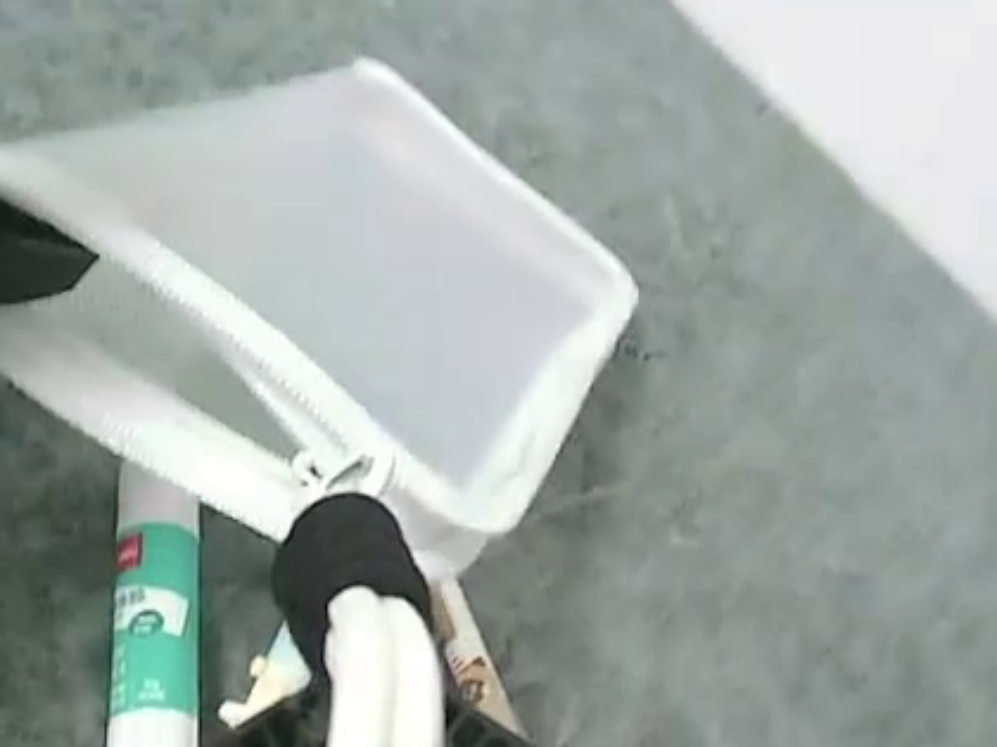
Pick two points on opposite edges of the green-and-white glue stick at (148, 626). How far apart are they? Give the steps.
Physical size ≈ 2.0 cm
Edges: (112, 625), (200, 629)
Apparent size = √((200 - 112)² + (629 - 625)²) = 88 px
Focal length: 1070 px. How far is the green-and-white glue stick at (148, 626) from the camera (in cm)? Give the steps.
Depth = focal length × physical size / apparent size = 1070 × 2.0 / 88 = 24.3 cm
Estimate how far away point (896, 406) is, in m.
0.42
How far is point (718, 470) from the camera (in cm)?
37.3
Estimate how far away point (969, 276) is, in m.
0.49
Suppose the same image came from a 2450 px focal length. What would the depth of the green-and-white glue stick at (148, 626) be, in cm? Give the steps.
Depth = focal length × physical size / apparent size = 2450 × 2.0 / 88 = 55.7 cm
